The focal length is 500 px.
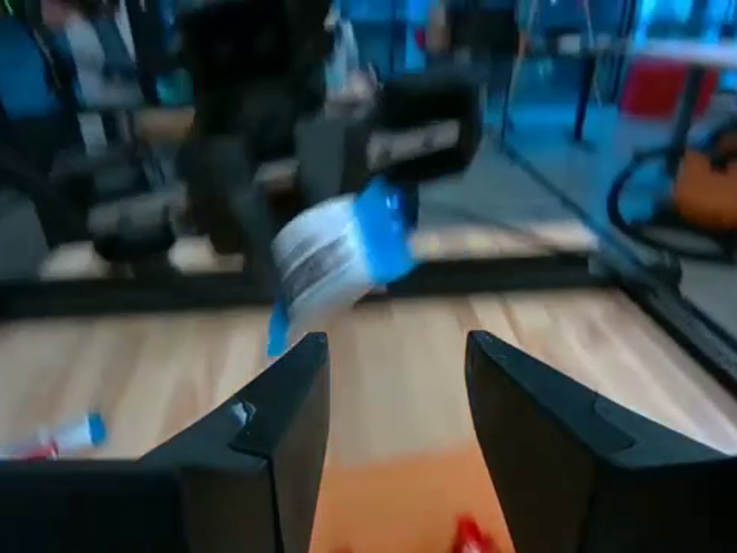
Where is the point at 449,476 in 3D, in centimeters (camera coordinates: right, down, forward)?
(4.9, 12.1, 30.2)

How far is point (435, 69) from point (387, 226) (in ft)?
0.332

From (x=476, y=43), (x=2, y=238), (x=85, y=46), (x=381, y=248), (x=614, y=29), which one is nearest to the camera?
(x=381, y=248)

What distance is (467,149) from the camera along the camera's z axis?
0.766ft

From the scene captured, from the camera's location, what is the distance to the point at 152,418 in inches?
16.42

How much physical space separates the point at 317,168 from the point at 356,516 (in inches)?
8.72

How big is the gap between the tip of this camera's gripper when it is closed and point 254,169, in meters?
0.139

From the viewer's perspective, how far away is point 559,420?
70mm

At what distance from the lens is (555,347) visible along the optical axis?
49.8cm

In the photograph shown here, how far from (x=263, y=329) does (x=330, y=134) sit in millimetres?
364

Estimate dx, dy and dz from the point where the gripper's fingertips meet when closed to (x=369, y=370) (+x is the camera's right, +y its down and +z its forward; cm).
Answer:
(-0.9, 7.1, 36.0)

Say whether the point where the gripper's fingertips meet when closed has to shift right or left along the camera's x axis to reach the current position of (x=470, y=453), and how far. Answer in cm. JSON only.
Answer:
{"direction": "right", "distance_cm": 5.2}

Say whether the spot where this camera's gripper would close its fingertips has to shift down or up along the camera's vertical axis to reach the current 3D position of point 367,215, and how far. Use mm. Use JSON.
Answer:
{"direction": "up", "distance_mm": 36}

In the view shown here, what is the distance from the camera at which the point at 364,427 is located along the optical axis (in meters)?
0.408

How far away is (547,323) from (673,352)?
12.0 cm

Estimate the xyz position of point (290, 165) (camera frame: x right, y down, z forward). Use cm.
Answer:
(-3.4, -4.9, 21.9)

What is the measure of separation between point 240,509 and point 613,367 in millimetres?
496

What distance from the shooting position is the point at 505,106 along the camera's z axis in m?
3.985

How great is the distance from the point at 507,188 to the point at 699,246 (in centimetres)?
114.0

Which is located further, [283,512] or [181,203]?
[181,203]

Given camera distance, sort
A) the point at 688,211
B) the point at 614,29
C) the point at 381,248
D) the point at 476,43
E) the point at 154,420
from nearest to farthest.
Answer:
the point at 381,248, the point at 154,420, the point at 688,211, the point at 476,43, the point at 614,29

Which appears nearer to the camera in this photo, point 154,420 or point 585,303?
point 154,420

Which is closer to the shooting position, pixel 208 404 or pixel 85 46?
pixel 208 404

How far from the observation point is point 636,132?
408.4cm

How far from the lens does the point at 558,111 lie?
408.4 cm

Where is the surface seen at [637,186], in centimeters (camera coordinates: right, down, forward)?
(170.3, -56.8, 314.9)

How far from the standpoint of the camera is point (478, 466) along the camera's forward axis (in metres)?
0.300
